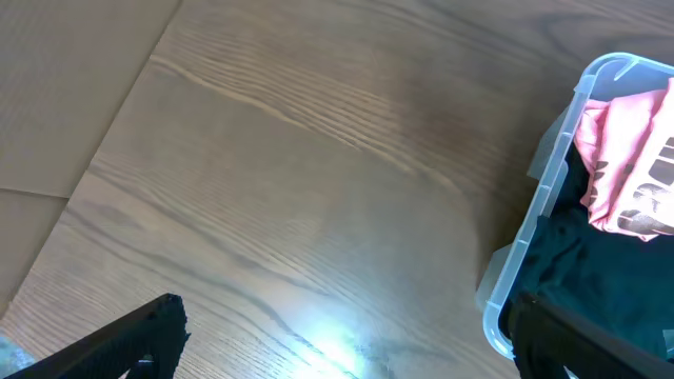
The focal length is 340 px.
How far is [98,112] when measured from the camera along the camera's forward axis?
0.515 m

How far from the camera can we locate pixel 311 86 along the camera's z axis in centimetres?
48.4

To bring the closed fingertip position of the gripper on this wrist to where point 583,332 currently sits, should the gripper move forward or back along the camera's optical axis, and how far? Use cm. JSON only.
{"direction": "back", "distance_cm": 3.1}

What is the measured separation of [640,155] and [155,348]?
35.4 centimetres

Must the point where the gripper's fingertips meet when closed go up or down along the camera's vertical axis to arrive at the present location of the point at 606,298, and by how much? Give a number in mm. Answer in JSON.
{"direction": "down", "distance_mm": 52}

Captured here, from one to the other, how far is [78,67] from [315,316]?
46.7 cm

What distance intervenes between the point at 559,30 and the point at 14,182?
0.757 metres

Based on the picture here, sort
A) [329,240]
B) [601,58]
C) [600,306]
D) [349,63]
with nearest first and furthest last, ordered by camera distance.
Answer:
1. [600,306]
2. [601,58]
3. [329,240]
4. [349,63]

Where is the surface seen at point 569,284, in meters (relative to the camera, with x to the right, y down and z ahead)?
(0.191, 0.079, 0.282)

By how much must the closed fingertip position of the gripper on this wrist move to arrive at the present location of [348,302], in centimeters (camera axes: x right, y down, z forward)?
(1.2, 10.5, 32.7)

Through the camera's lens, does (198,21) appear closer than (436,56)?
No

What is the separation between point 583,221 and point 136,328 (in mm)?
332

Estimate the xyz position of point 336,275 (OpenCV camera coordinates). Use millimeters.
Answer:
(-4, 107, 431)

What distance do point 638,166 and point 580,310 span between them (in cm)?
12.5

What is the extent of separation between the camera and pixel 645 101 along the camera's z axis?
11.91 inches

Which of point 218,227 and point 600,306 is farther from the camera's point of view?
point 218,227

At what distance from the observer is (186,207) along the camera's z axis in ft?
1.573

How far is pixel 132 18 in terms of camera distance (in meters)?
0.503

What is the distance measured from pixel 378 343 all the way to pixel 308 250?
0.142 m

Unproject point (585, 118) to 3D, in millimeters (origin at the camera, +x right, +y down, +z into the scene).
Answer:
(235, -69, 323)

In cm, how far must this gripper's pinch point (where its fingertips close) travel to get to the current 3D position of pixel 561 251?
26.7

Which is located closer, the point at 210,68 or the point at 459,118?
the point at 459,118

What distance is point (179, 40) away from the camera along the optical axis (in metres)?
0.534

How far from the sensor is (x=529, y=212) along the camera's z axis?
293 millimetres

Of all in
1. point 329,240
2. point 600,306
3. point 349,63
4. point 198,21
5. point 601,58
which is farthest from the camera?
point 198,21

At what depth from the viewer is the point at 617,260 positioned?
0.892 feet

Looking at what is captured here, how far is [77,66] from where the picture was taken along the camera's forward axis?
0.465 meters
